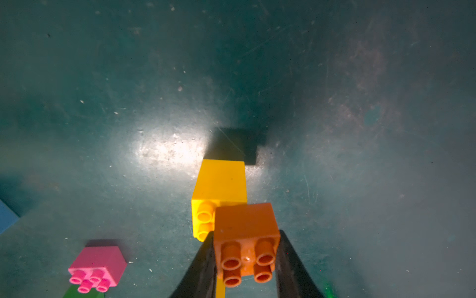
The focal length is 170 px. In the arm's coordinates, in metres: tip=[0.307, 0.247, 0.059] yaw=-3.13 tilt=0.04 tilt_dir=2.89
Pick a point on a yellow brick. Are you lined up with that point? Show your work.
Yellow brick: at (220, 187)
Where the gripper would land: (241, 242)
Offset right in the image ≈ -0.013 m
Offset up in the image ≈ 0.021 m
Image right, in the arm's axes = (cos(yaw), sin(yaw)) = (cos(-3.13), sin(-3.13)) = (-1.000, -0.012)
Image up, in the arm's axes = (-sin(yaw), cos(yaw)) = (0.012, -1.000)
Move = offset right × image right + offset up × image up = -0.013 × (-1.000, -0.012) + 0.021 × (0.012, -1.000) = (0.013, -0.021) m
Goal = tip + move = (0.307, 0.247) + (0.013, -0.021) = (0.320, 0.226) m
Distance to move = √(0.013² + (-0.021)²) = 0.025 m
Lined up (within 0.02 m)? 0.025 ≥ 0.02, so no
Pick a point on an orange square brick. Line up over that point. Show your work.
Orange square brick: at (247, 236)
Where the gripper would land: (241, 242)
Offset right in the image ≈ 0.001 m
Offset up in the image ≈ 0.025 m
Image right, in the arm's axes = (cos(yaw), sin(yaw)) = (cos(-3.13), sin(-3.13)) = (-1.000, -0.012)
Image up, in the arm's axes = (-sin(yaw), cos(yaw)) = (0.012, -1.000)
Move = offset right × image right + offset up × image up = 0.001 × (-1.000, -0.012) + 0.025 × (0.012, -1.000) = (-0.001, -0.025) m
Goal = tip + move = (0.307, 0.247) + (-0.001, -0.025) = (0.306, 0.222) m
Distance to move = √((-0.001)² + (-0.025)²) = 0.025 m
Already lined up (within 0.02 m)? 0.025 ≥ 0.02, so no
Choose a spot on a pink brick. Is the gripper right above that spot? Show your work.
Pink brick: at (98, 267)
Where the gripper would land: (241, 242)
Offset right in the image ≈ -0.128 m
Offset up in the image ≈ -0.071 m
Image right, in the arm's axes = (cos(yaw), sin(yaw)) = (cos(-3.13), sin(-3.13)) = (-1.000, -0.012)
Image up, in the arm's axes = (-sin(yaw), cos(yaw)) = (0.012, -1.000)
Move = offset right × image right + offset up × image up = -0.128 × (-1.000, -0.012) + (-0.071) × (0.012, -1.000) = (0.127, 0.073) m
Goal = tip + move = (0.307, 0.247) + (0.127, 0.073) = (0.434, 0.320) m
Distance to move = √(0.127² + 0.073²) = 0.146 m
Lined up (within 0.02 m)? 0.146 ≥ 0.02, so no
